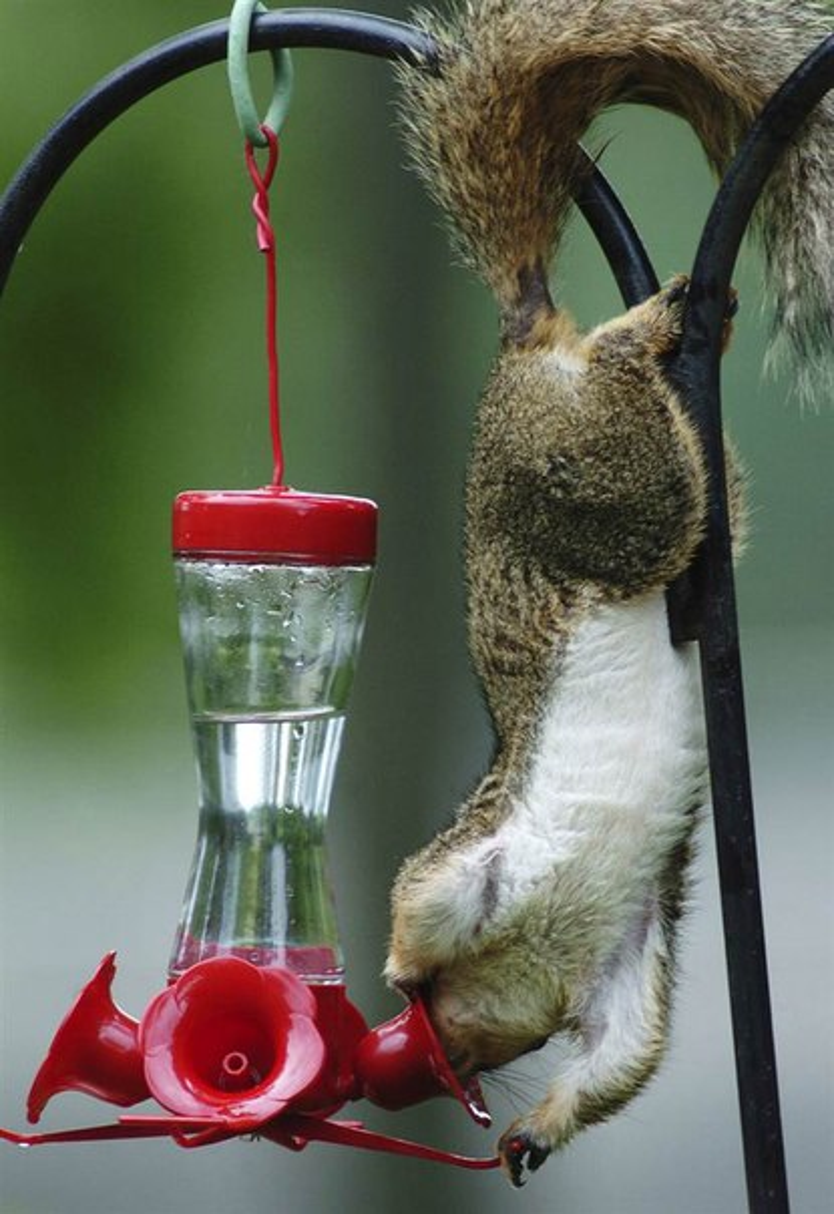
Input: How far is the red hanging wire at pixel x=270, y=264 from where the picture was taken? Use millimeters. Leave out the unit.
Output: 1074
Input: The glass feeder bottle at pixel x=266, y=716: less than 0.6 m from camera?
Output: no
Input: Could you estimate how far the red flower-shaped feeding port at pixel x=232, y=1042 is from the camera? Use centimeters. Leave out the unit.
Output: 103.9
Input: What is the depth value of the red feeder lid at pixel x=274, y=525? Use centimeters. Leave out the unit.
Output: 104.6
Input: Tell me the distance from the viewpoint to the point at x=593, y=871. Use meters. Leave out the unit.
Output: 1.182
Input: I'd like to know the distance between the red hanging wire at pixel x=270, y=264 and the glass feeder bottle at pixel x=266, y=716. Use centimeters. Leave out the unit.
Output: 16.4
